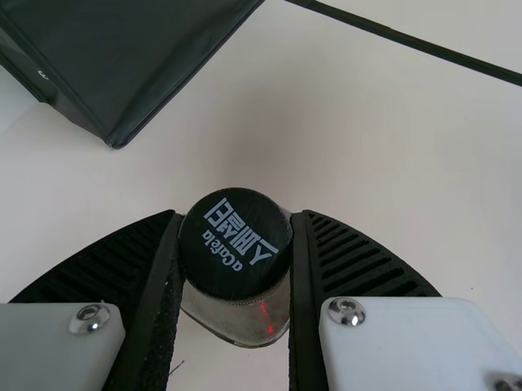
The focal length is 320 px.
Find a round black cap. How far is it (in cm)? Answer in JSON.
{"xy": [236, 231], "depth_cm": 10.9}
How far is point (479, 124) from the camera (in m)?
0.30
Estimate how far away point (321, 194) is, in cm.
28.6
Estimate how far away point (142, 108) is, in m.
0.33
